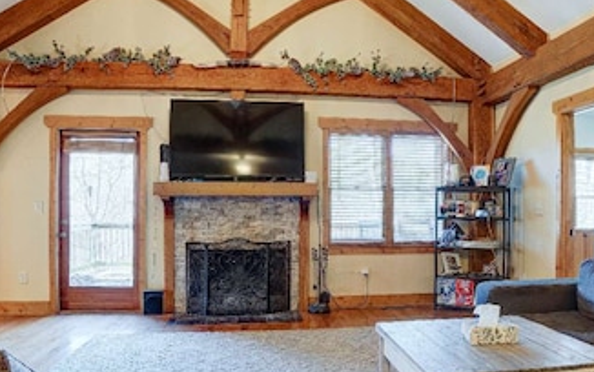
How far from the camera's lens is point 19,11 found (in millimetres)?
5412

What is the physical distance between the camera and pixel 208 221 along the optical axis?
556cm

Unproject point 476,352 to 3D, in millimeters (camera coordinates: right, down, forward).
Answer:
(800, 739, 2113)

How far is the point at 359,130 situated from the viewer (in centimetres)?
581

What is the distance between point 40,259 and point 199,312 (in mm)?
1857

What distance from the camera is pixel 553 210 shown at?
466cm

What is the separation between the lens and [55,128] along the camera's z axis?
5.68 meters

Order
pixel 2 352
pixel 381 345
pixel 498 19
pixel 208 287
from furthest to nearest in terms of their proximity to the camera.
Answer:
pixel 208 287
pixel 498 19
pixel 381 345
pixel 2 352

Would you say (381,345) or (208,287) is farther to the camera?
(208,287)

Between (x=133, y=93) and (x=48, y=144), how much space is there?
1.07m

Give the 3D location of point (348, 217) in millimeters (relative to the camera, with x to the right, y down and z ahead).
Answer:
(636, 382, 5809)

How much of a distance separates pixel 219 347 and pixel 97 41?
142 inches

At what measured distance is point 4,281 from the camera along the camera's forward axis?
5.65m

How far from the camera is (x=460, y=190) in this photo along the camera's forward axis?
5303 mm

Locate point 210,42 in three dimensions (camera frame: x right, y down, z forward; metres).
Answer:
(-0.94, -1.59, 5.72)

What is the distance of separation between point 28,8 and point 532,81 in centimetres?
513

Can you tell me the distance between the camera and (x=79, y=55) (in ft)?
18.2

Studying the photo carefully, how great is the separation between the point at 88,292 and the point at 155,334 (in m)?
1.48

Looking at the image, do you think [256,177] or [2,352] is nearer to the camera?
[2,352]

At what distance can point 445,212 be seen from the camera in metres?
5.37

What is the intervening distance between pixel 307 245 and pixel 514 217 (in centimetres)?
236

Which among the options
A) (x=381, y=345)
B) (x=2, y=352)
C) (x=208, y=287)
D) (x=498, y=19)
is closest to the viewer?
(x=2, y=352)
